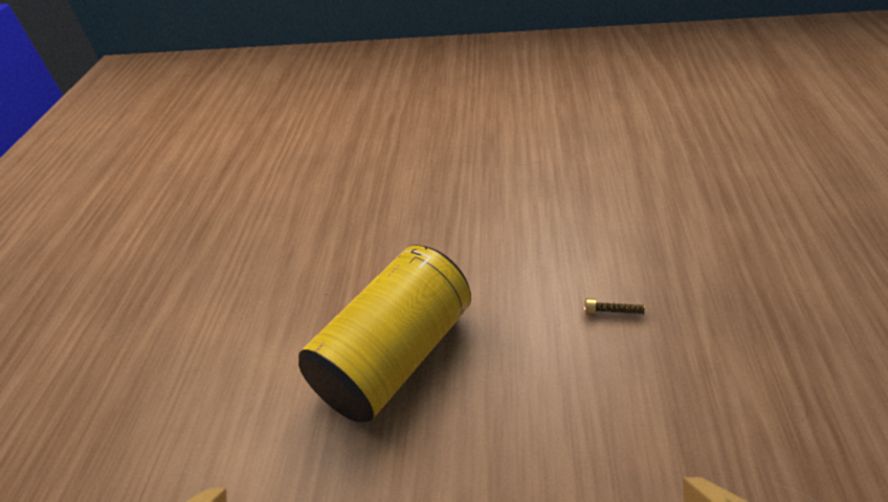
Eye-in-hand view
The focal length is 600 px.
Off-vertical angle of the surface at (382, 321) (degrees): 69
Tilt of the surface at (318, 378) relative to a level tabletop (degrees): 90
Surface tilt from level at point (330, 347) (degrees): 4
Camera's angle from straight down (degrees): 46
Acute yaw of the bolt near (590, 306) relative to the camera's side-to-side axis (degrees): 9
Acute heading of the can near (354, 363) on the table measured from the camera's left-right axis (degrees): 54
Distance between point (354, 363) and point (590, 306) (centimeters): 18.8
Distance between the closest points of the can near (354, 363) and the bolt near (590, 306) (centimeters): 8.8
